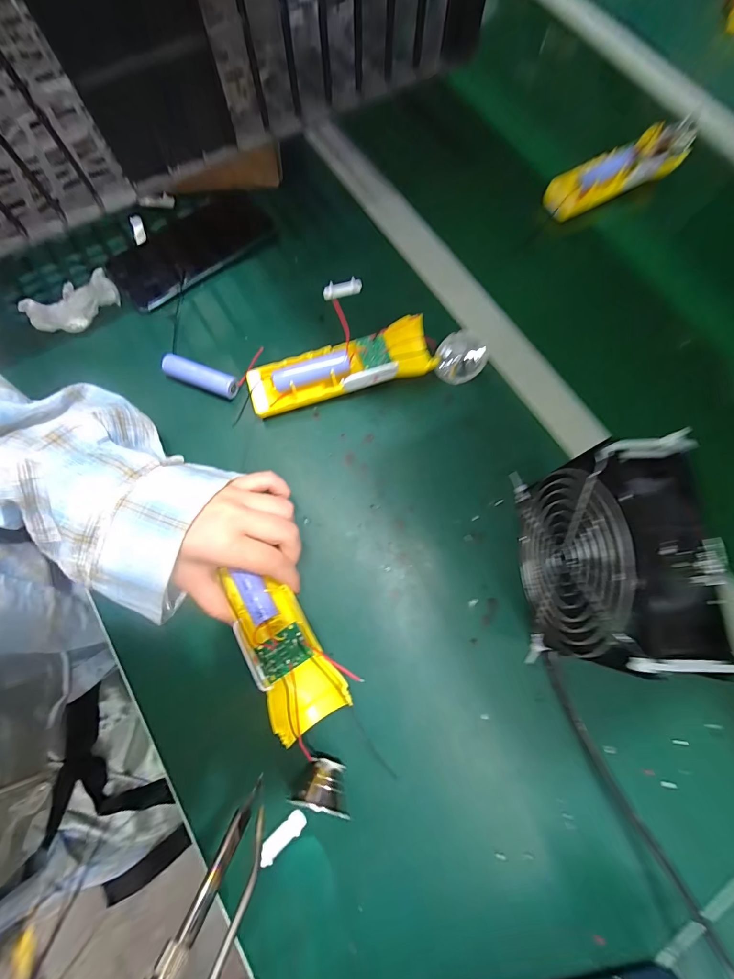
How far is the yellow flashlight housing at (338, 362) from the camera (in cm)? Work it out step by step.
Edges: (249, 396), (426, 340)
True span ≈ 16.5 cm
Span in pixels = √((426 − 249)² + (396 − 340)²) = 186 px
Focal length ≈ 360 px
Distance from the camera = focal length × true span ÷ span in pixels = 360 × 16.5 ÷ 186 = 31.9 cm
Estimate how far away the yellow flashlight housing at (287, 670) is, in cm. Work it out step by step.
Edges: (223, 571), (291, 747)
True span ≈ 13.0 cm
Span in pixels = √((291 − 223)² + (747 − 571)²) = 189 px
Distance from the camera = focal length × true span ÷ span in pixels = 360 × 13.0 ÷ 189 = 24.8 cm
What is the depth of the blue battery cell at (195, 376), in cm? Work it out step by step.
Edges: (161, 362), (238, 390)
True span ≈ 7.3 cm
Span in pixels = √((238 − 161)² + (390 − 362)²) = 82 px
Distance from the camera = focal length × true span ÷ span in pixels = 360 × 7.3 ÷ 82 = 32.0 cm
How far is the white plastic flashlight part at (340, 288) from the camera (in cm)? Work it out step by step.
Edges: (322, 293), (362, 284)
True span ≈ 4.1 cm
Span in pixels = √((362 − 322)² + (293 − 284)²) = 41 px
Distance from the camera = focal length × true span ÷ span in pixels = 360 × 4.1 ÷ 41 = 36.0 cm
